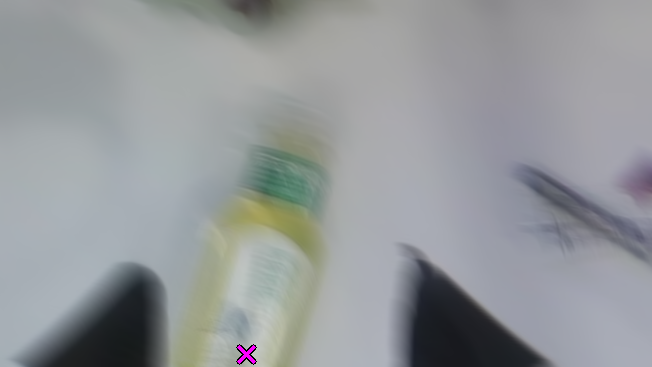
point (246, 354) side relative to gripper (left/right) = left
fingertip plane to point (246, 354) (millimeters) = 182
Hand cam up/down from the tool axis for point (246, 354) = down
